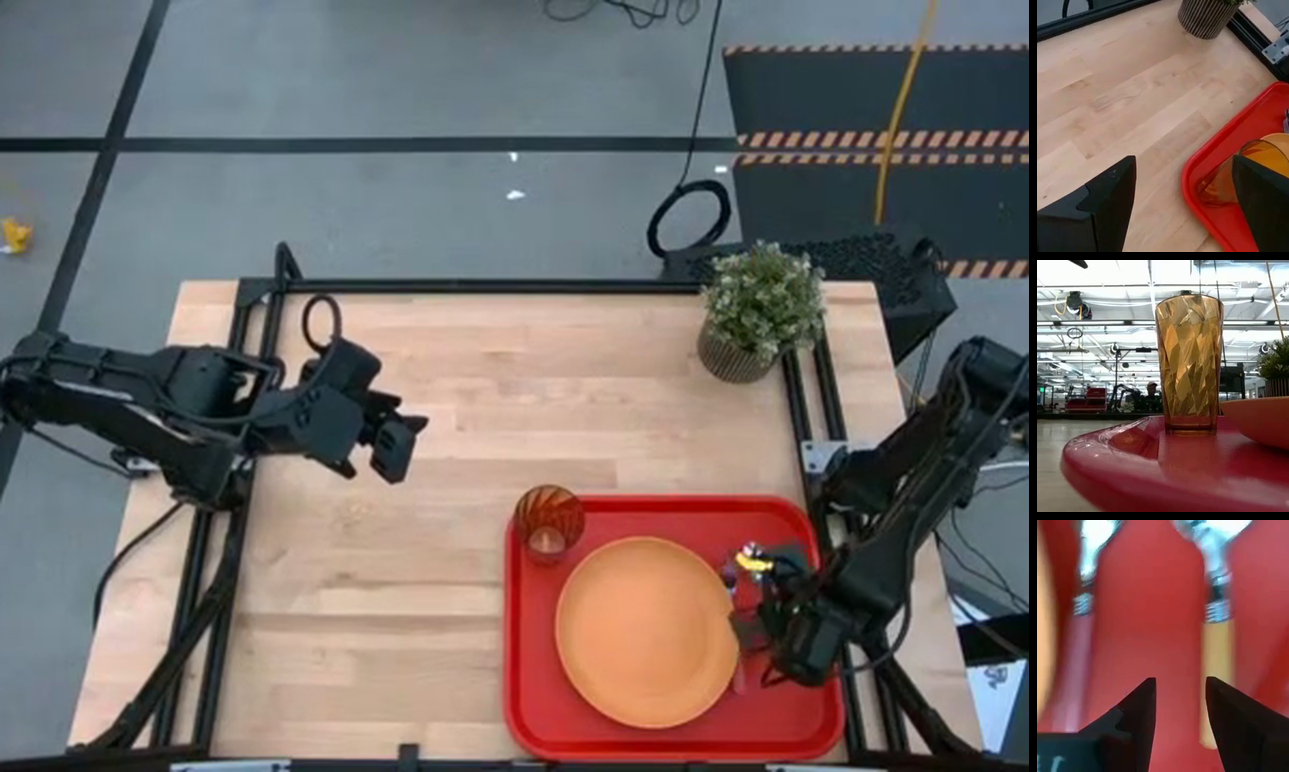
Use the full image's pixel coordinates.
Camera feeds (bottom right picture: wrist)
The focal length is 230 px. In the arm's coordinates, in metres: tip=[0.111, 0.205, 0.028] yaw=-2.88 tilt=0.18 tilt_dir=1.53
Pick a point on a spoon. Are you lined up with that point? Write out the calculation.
Spoon: pixel (1217, 649)
Spot straight below the gripper: (1179, 656)
Error right in the image: about 0.020 m
Error up in the image: about 0.009 m
Image right, in the arm's axes = (cos(yaw), sin(yaw)) = (cos(-2.88), sin(-2.88)) = (-0.966, -0.259)
Image up, in the arm's axes = (-sin(yaw), cos(yaw)) = (0.259, -0.966)
Move = error right * image right + error up * image up = 0.020 * (-0.966, -0.259) + 0.009 * (0.259, -0.966) = (-0.017, -0.014) m
New position = tip + move = (0.111, 0.205) + (-0.017, -0.014) = (0.094, 0.191) m
Distance to move = sqrt((-0.017)^2 + (-0.014)^2) = 0.022 m
Lined up (within 0.02 m)? 0.022 >= 0.02, so no
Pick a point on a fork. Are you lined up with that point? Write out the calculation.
Fork: pixel (1075, 653)
Spot straight below the gripper: (1179, 656)
Error right in the image: about -0.059 m
Error up in the image: about 0.003 m
Image right, in the arm's axes = (cos(yaw), sin(yaw)) = (cos(-2.88), sin(-2.88)) = (-0.966, -0.259)
Image up, in the arm's axes = (-sin(yaw), cos(yaw)) = (0.259, -0.966)
Move = error right * image right + error up * image up = -0.059 * (-0.966, -0.259) + 0.003 * (0.259, -0.966) = (0.058, 0.012) m
New position = tip + move = (0.111, 0.205) + (0.058, 0.012) = (0.169, 0.217) m
Distance to move = sqrt(0.058^2 + 0.012^2) = 0.059 m
Lined up (within 0.02 m)? 0.059 >= 0.02, so no
